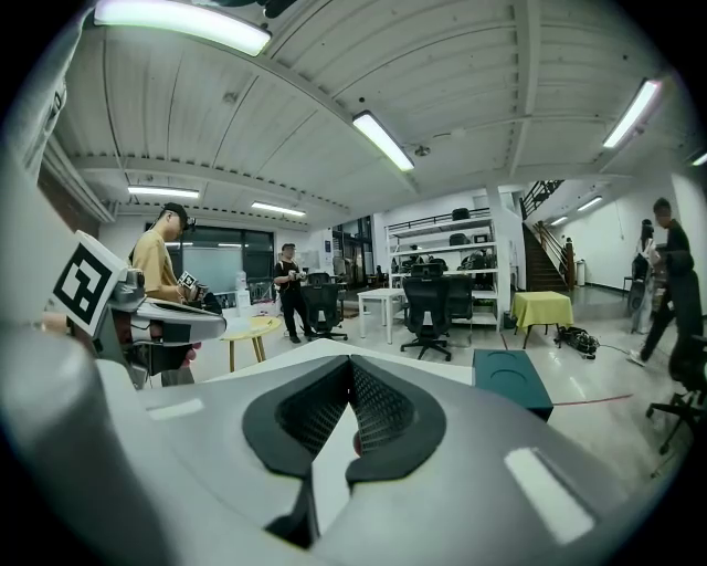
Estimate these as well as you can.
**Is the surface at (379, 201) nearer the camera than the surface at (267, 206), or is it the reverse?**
surface at (267, 206)

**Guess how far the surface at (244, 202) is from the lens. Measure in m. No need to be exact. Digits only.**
3.4

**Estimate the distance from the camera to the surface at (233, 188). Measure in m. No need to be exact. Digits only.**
2.7

